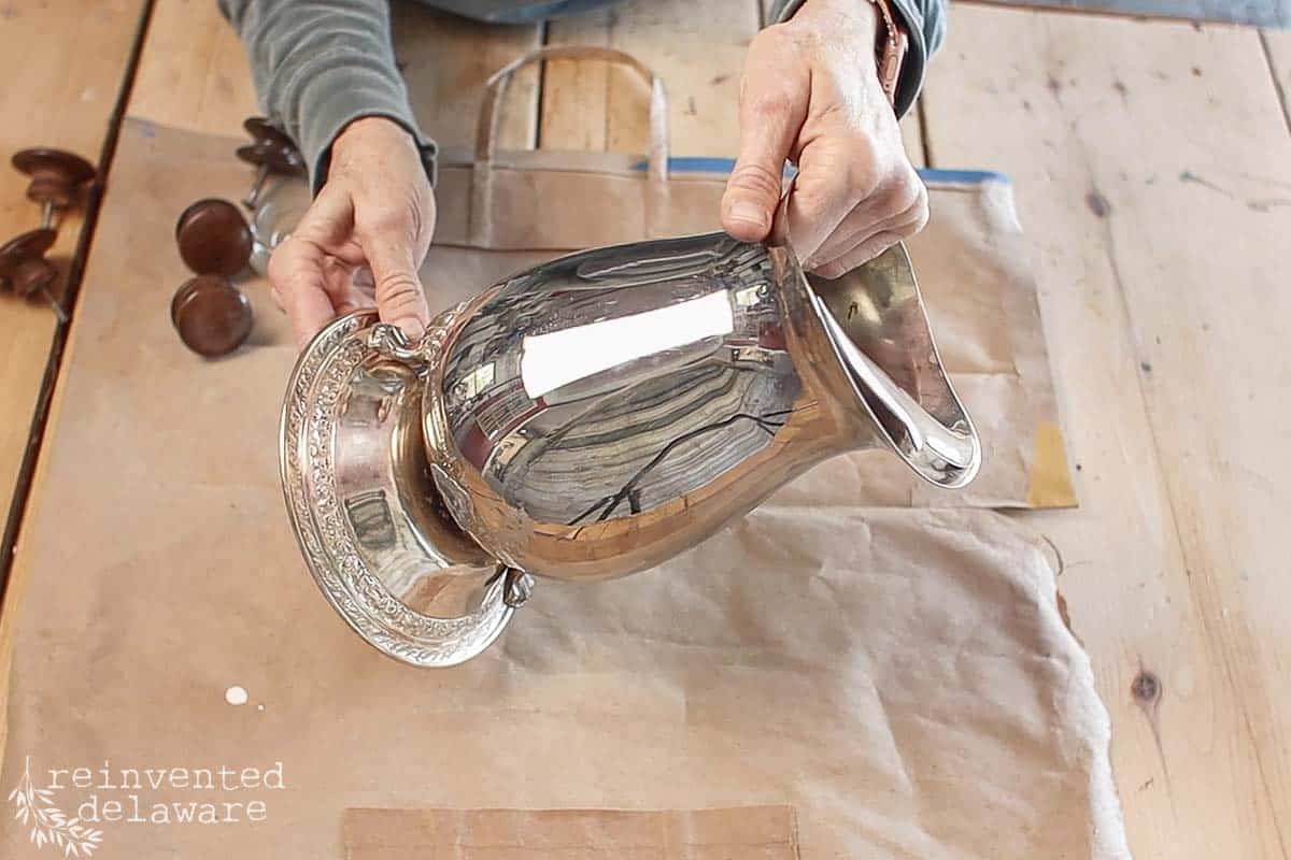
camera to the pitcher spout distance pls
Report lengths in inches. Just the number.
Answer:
24
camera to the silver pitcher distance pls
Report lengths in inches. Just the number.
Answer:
23
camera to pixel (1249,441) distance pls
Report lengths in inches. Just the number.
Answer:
33
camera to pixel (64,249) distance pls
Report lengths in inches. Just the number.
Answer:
33
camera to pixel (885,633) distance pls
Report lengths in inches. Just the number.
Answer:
29
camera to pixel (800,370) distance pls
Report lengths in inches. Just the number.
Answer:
22
